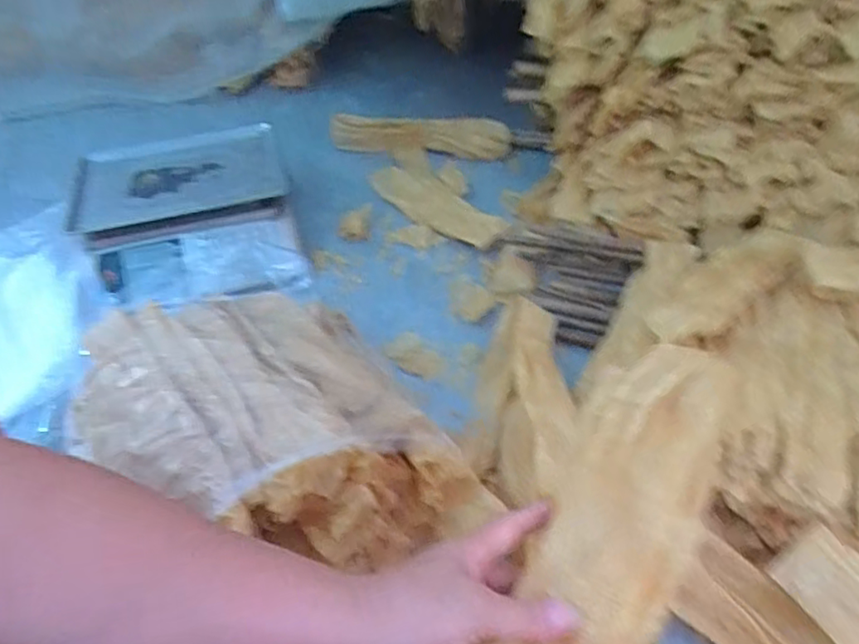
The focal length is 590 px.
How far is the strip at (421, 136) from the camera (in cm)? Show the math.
Edge pixels: (331, 134), (512, 140)
Physical span ≈ 37.0 cm
Span in the image = sqrt((512 - 331)^2 + (140 - 134)^2) = 181 px
Distance from the camera = focal length * physical span / span in the image = 590 * 37.0 / 181 = 120.6 cm
